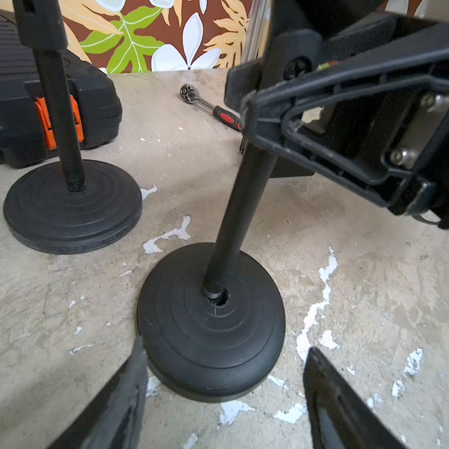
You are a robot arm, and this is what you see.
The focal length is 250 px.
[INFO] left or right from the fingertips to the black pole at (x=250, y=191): right
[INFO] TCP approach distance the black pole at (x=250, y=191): 0.06 metres
